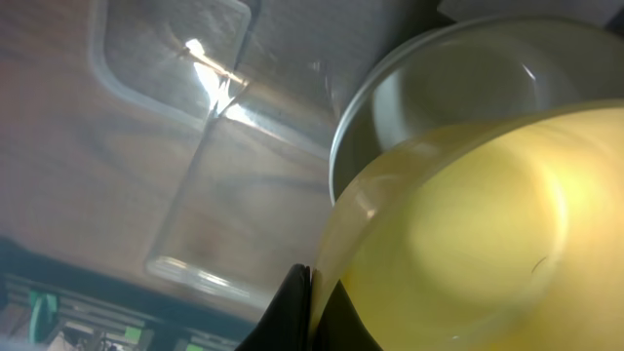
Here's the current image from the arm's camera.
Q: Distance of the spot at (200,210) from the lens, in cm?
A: 23.7
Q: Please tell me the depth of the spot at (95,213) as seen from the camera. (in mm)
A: 248
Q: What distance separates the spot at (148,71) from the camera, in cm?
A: 17.6
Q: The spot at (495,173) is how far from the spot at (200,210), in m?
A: 0.195
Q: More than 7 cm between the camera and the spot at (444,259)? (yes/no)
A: Yes
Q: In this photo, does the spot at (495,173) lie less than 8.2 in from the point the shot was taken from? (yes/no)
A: Yes
